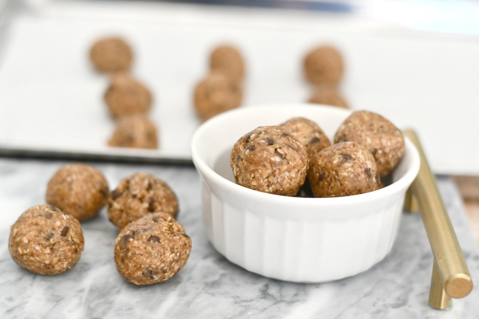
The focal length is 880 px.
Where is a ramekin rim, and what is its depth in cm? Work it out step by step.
Pixel: (302, 201)
Endpoints: (193, 158), (407, 185)
Span in pixels = √((407 - 193)² + (185 - 158)²) = 216 px
Actual span ≈ 9.3 cm
Depth = focal length × actual span / span in pixels = 880 × 9.3 / 216 = 37.9 cm
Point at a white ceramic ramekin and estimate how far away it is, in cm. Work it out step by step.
Pixel: (293, 219)
Endpoints: (193, 161), (390, 246)
Span in pixels = √((390 - 193)² + (246 - 161)²) = 215 px
Actual span ≈ 9.5 cm
Depth = focal length × actual span / span in pixels = 880 × 9.5 / 215 = 38.9 cm
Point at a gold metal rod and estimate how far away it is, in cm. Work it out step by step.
Pixel: (440, 230)
Endpoints: (408, 129), (461, 297)
Span in pixels = √((461 - 408)² + (297 - 129)²) = 176 px
Actual span ≈ 7.6 cm
Depth = focal length × actual span / span in pixels = 880 × 7.6 / 176 = 38.0 cm
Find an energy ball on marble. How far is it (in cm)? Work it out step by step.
Pixel: (151, 249)
Endpoints: (117, 270), (183, 230)
Span in pixels = √((183 - 117)² + (270 - 230)²) = 77 px
Actual span ≈ 3.3 cm
Depth = focal length × actual span / span in pixels = 880 × 3.3 / 77 = 37.7 cm
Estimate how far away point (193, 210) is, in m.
0.459
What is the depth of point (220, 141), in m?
0.432
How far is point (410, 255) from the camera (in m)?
0.422
